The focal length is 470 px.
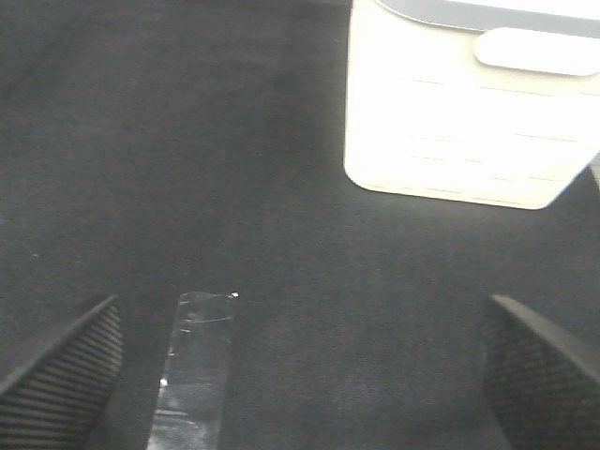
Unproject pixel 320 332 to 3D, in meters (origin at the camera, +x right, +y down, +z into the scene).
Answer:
(0.015, 0.097, 0.368)

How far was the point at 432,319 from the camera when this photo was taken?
383 mm

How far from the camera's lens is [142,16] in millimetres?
610

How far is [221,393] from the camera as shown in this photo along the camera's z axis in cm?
33.3

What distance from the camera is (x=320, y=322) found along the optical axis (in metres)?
0.373

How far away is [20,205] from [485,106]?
39.6 centimetres

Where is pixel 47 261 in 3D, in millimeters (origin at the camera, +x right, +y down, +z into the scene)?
(-205, 43, 383)

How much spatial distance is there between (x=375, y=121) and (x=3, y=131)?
1.186ft

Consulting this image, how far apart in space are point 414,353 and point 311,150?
0.227 metres

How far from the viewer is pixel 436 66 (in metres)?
0.337

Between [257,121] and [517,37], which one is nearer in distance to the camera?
[517,37]

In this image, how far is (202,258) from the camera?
15.66 inches

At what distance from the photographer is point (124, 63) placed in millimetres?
549

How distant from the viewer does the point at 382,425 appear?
1.082 feet

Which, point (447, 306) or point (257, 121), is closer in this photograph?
point (447, 306)

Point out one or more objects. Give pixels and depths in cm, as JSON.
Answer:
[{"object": "white bin", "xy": [468, 112], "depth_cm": 36.6}, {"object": "black mat", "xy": [187, 141], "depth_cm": 48.1}]

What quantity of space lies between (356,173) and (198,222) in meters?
0.157
